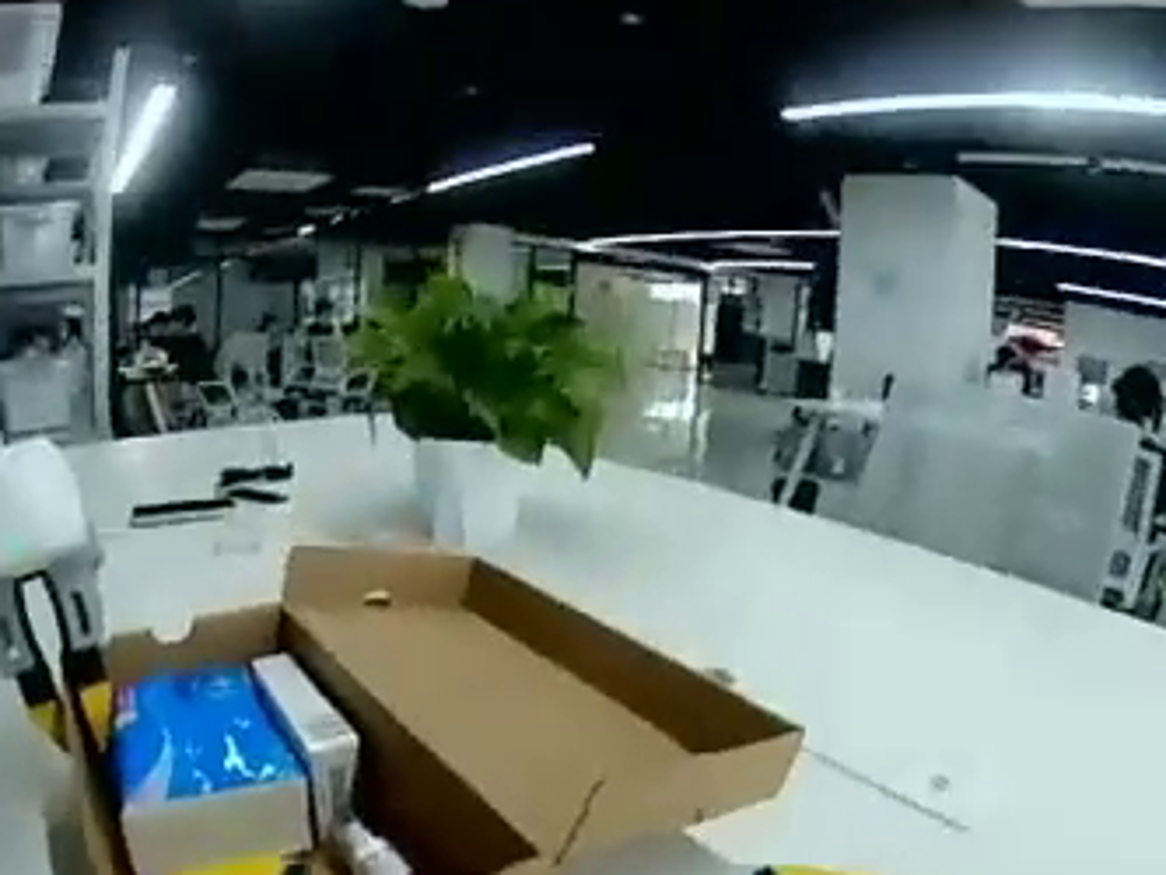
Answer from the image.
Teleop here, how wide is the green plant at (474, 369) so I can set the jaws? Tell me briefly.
That'd be about 17.4cm.
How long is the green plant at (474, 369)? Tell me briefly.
About 32.6cm, I think.
